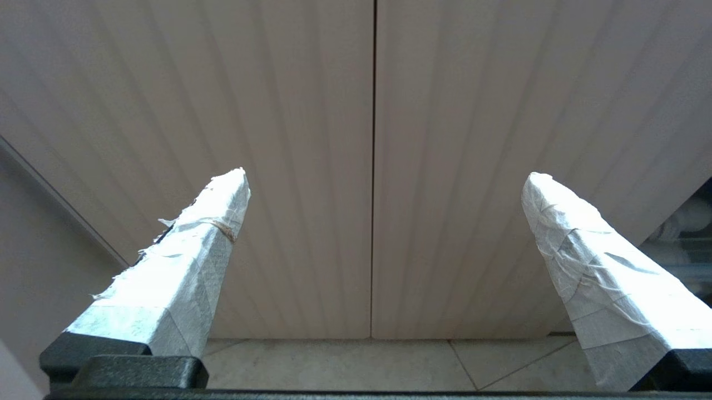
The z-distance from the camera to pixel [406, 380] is 29.7 inches.
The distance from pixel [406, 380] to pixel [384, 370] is 2.0 inches.
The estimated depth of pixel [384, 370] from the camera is 30.1 inches.
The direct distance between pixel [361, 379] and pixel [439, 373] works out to 6.5 inches.
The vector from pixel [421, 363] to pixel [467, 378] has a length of 3.8 inches.
